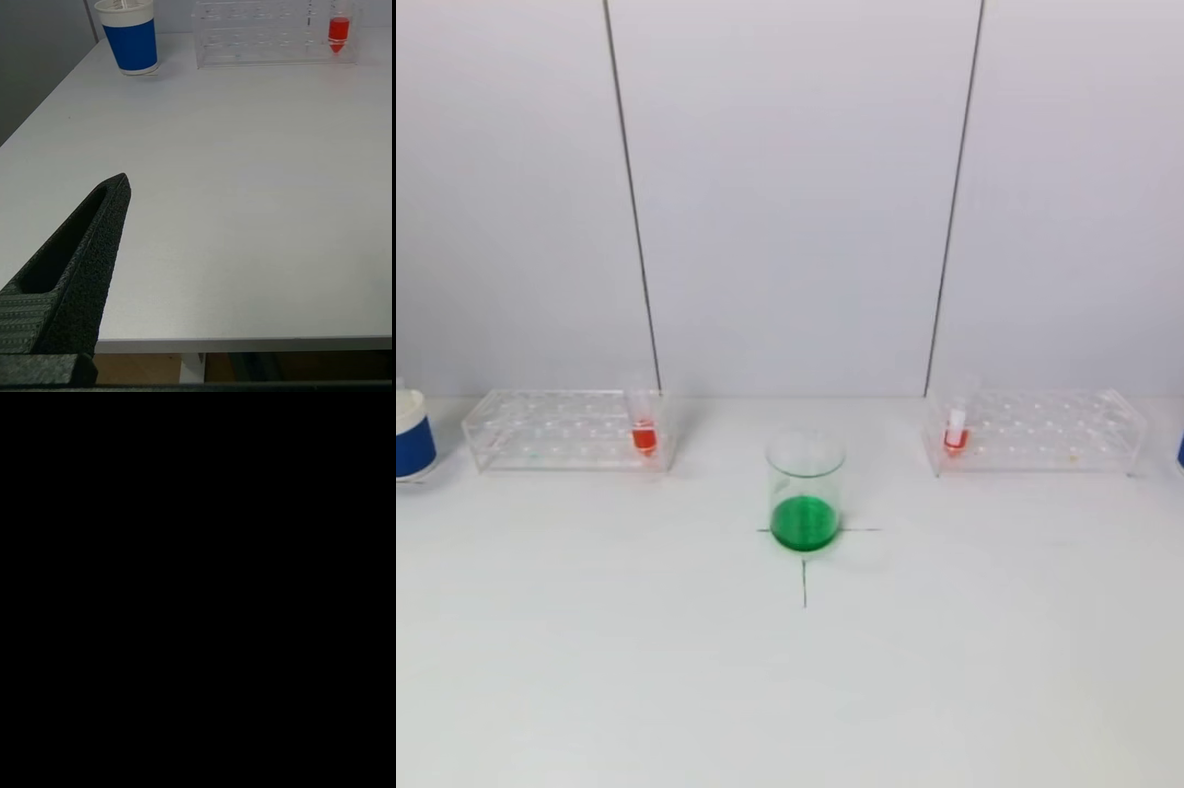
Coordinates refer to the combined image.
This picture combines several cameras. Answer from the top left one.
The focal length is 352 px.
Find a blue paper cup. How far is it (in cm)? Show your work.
Pixel: (130, 37)
Edges: (107, 38), (155, 35)
Apparent size = √((155 − 107)² + (38 − 35)²) = 48 px
Real size ≈ 6.6 cm
Distance from the camera = focal length × real size ÷ apparent size = 352 × 6.6 ÷ 48 = 48.4 cm
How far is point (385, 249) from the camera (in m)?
0.261
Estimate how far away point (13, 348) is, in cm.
6.3
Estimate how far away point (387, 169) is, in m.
0.329
